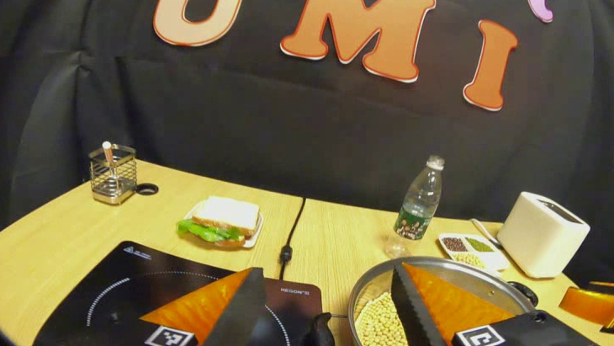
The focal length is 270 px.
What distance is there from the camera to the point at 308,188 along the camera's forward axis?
72.2cm

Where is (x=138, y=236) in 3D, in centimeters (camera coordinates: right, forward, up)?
(-27.9, 37.2, -12.3)

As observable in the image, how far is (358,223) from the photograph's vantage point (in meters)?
0.56

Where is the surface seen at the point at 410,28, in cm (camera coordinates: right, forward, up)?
(26.1, 55.9, 41.9)

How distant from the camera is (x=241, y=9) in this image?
1.872 ft

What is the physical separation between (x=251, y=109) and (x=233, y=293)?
606mm

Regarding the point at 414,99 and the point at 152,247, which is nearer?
the point at 152,247

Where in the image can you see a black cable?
[287, 247]

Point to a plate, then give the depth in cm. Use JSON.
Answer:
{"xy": [253, 237], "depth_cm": 44.0}

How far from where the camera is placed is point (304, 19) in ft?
1.88

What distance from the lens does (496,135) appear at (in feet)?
2.07

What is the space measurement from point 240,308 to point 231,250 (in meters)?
0.32

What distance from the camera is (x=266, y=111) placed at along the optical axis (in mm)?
658

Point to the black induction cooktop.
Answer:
[107,307]

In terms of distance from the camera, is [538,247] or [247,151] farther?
[247,151]

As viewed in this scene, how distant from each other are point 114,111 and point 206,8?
0.48 m

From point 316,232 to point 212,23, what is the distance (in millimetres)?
649

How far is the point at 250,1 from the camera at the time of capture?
0.56m

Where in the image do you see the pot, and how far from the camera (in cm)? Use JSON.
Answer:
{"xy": [372, 290], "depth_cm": 33.2}

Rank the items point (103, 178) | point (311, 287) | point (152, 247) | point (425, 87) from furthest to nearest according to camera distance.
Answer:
point (425, 87), point (103, 178), point (152, 247), point (311, 287)

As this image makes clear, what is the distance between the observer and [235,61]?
62.0cm

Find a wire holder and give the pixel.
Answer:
[112, 173]
